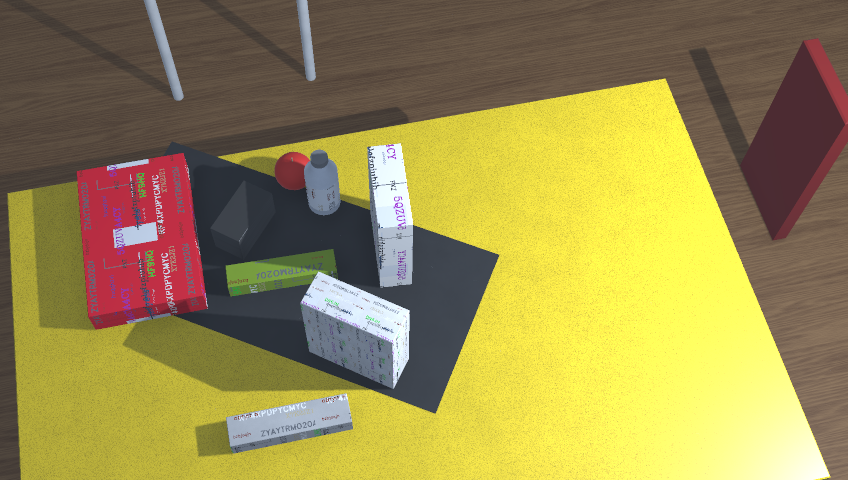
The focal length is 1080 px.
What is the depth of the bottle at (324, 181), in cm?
185.6
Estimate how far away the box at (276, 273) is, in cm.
183.3
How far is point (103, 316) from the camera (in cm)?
178.1
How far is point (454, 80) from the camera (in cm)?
311.1
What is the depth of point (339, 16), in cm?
321.8
